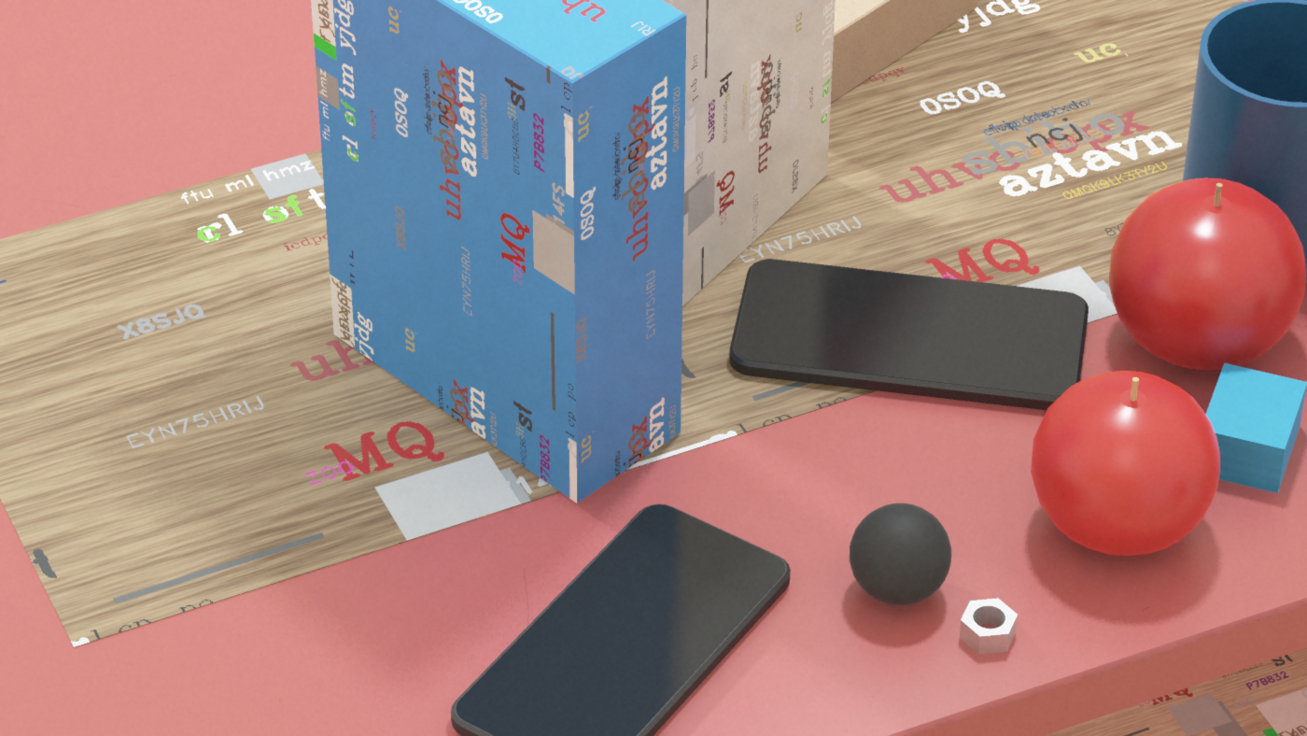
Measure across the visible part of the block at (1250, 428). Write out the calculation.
Actual size ≈ 4.8 cm
Opposite edges: (1238, 483), (1264, 373)
Apparent size = √((1264 − 1238)² + (483 − 373)²) = 113 px
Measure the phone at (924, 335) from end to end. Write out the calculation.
Actual size ≈ 14.6 cm
Opposite edges: (737, 314), (1082, 353)
Apparent size = √((1082 − 737)² + (353 − 314)²) = 347 px
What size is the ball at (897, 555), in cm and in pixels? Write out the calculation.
Actual size ≈ 3.9 cm
Opposite edges: (864, 590), (935, 518)
Apparent size = √((935 − 864)² + (590 − 518)²) = 101 px
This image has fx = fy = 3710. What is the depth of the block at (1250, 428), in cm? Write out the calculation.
Distance from the camera = focal length × actual size ÷ apparent size = 3710 × 4.8 ÷ 113 = 157.6 cm
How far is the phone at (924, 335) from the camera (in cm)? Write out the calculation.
Distance from the camera = focal length × actual size ÷ apparent size = 3710 × 14.6 ÷ 347 = 156.1 cm
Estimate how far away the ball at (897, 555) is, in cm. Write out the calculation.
Distance from the camera = focal length × actual size ÷ apparent size = 3710 × 3.9 ÷ 101 = 143.3 cm
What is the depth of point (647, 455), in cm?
151.0
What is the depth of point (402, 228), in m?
1.48
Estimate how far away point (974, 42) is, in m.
1.72
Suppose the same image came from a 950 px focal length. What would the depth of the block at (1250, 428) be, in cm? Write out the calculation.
Distance from the camera = focal length × actual size ÷ apparent size = 950 × 4.8 ÷ 113 = 40.4 cm
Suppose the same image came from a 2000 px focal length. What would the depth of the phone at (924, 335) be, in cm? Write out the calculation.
Distance from the camera = focal length × actual size ÷ apparent size = 2000 × 14.6 ÷ 347 = 84.1 cm
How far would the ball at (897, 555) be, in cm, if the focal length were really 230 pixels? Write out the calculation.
Distance from the camera = focal length × actual size ÷ apparent size = 230 × 3.9 ÷ 101 = 8.9 cm
